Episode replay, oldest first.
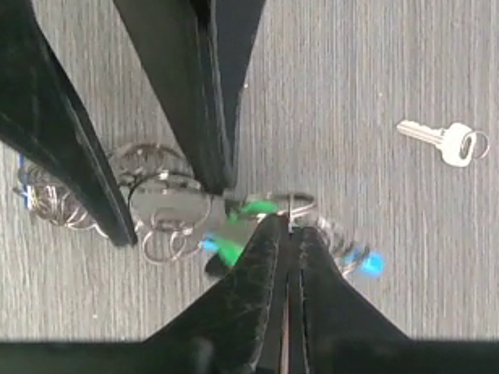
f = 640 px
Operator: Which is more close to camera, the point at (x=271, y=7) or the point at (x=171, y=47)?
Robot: the point at (x=171, y=47)
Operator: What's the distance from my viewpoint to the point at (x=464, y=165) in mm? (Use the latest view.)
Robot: roughly 368 millimetres
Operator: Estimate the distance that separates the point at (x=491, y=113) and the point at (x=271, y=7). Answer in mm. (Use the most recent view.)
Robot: roughly 148 millimetres
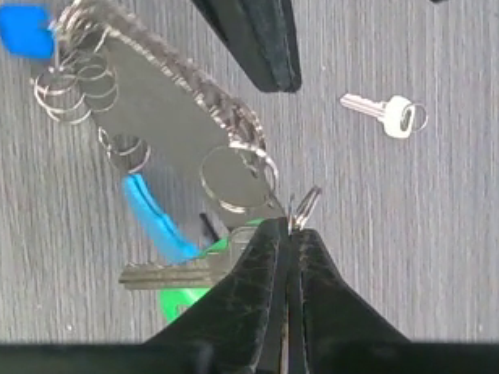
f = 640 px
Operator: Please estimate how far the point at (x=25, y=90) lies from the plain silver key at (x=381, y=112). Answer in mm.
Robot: roughly 195 millimetres
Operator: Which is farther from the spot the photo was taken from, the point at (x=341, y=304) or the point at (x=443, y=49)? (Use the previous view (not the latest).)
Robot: the point at (x=443, y=49)
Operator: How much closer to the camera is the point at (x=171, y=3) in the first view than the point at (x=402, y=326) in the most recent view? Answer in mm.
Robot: 270 millimetres
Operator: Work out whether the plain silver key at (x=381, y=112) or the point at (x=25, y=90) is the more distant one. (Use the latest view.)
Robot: the plain silver key at (x=381, y=112)
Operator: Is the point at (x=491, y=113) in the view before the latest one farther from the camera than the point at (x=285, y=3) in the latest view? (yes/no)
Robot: yes
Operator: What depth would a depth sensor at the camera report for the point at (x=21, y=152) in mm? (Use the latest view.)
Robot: roughly 299 millimetres
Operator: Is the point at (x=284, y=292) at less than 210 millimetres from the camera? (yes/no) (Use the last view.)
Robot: yes
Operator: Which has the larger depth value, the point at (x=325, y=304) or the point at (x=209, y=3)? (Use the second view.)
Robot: the point at (x=209, y=3)
